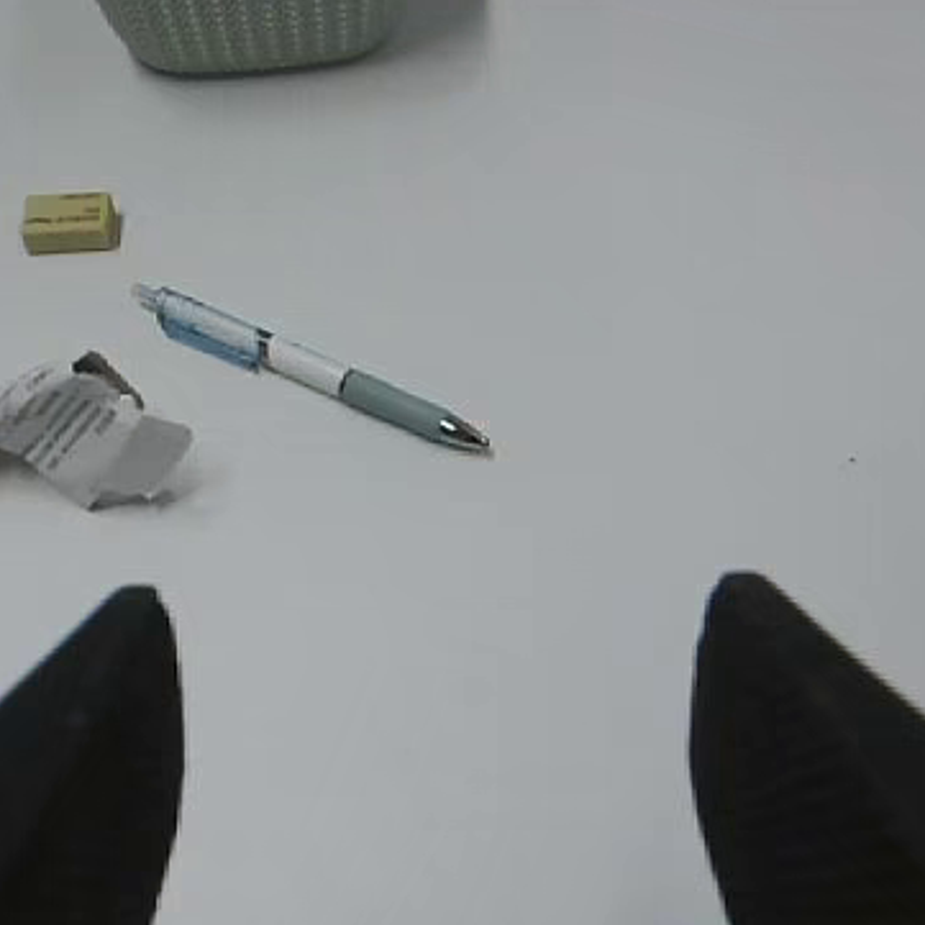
I need to know whether the paper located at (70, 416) is less than 30 inches from the hand's fingertips.
Answer: Yes.
how far to the yellow eraser from the fingertips
Answer: 15.7 inches.
